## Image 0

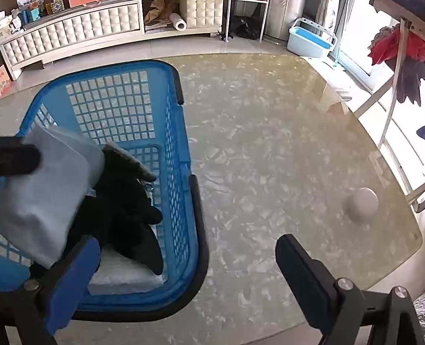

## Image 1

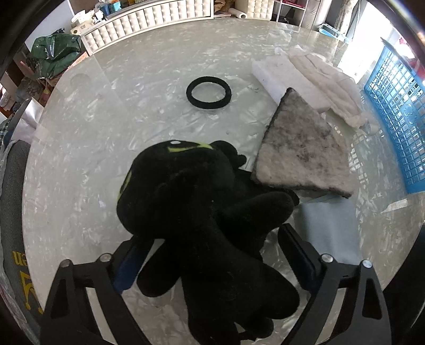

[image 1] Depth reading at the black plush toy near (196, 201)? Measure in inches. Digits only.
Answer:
3.1
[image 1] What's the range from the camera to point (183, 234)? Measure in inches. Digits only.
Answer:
3.0
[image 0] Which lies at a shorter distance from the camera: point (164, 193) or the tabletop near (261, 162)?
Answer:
point (164, 193)
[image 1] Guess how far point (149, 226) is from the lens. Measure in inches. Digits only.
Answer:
3.0
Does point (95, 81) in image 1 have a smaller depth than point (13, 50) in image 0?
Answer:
Yes.
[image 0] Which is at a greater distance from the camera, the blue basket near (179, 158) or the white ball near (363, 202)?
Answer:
white ball
